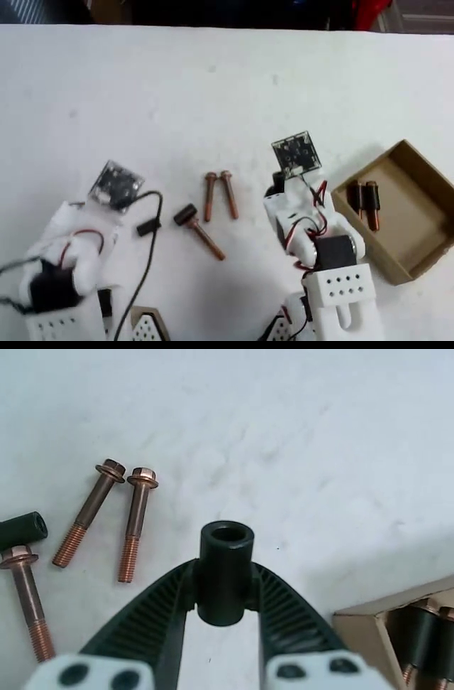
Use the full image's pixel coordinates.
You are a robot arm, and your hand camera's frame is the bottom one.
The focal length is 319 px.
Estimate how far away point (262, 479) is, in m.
0.230
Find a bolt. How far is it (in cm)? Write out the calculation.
Position in the image: (133, 523)
Opposite edges: (132, 580), (144, 468)
Size in pixels = √((144 − 132)² + (580 − 468)²) = 113 px
Actual size ≈ 7.2 cm
Depth = focal length × actual size / size in pixels = 319 × 7.2 / 113 = 20.3 cm
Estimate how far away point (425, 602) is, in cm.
20.3
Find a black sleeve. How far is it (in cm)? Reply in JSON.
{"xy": [226, 551], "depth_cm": 11.3}
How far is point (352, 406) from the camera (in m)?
0.255
